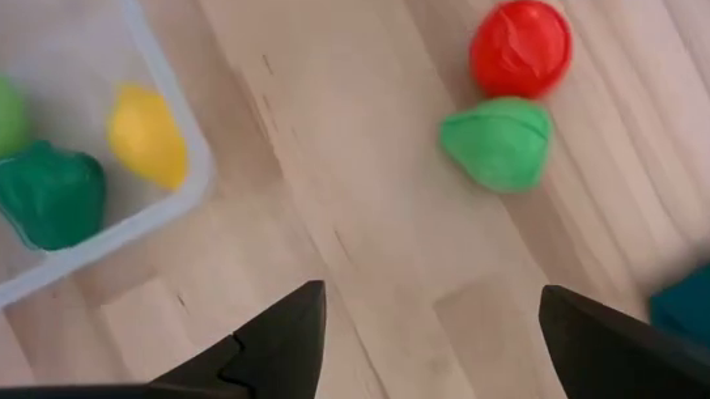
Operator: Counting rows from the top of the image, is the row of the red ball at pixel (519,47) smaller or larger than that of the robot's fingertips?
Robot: smaller
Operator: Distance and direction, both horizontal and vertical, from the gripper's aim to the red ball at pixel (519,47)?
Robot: right: 2.2 inches; up: 2.6 inches
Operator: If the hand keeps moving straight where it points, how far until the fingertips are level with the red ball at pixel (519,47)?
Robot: approx. 5.7 inches
